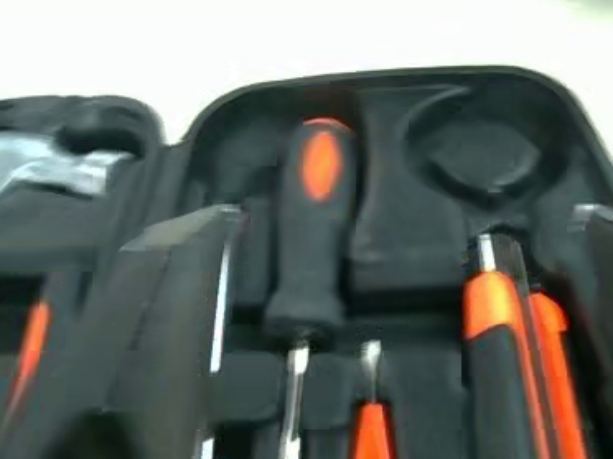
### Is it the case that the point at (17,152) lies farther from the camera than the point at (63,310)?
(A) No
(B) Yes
B

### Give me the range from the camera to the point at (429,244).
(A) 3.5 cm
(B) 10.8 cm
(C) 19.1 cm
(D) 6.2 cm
C

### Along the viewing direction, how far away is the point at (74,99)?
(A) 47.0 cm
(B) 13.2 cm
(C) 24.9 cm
C

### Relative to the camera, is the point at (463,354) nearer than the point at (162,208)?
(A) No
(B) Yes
B

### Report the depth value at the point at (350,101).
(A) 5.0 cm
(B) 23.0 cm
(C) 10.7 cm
B

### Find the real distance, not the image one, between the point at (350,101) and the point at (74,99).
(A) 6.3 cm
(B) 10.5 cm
B

